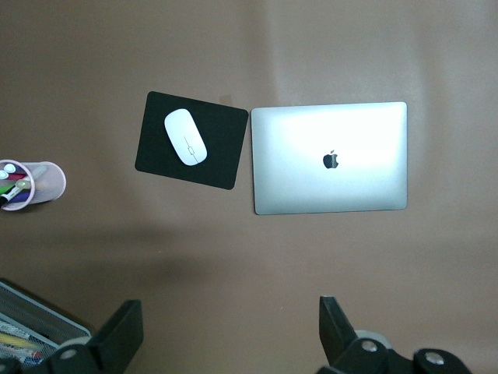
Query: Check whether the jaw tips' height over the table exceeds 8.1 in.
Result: yes
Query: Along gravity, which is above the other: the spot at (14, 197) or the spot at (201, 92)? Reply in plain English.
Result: It's the spot at (14, 197).
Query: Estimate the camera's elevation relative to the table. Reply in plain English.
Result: The camera is at 23.9 in.
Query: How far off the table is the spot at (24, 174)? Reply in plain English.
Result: It's 3.1 in up.
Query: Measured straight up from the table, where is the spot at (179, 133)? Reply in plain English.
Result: It's 0.9 in up.
